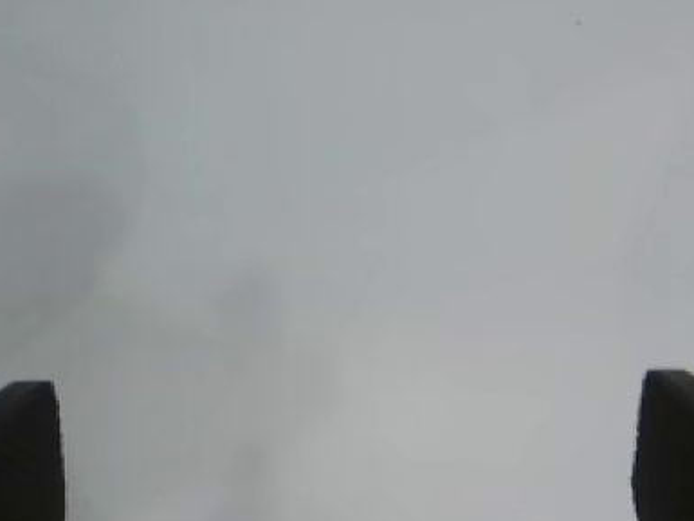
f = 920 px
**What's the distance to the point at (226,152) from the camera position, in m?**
Approx. 0.452 m.

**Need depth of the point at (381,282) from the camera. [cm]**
Approx. 40.5 cm.

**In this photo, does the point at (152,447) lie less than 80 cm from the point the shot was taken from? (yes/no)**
Yes.

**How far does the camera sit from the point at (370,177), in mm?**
Approx. 443 mm.

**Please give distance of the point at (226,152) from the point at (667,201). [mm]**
Approx. 211 mm.

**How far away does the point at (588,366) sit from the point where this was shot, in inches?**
Approx. 15.0 in.

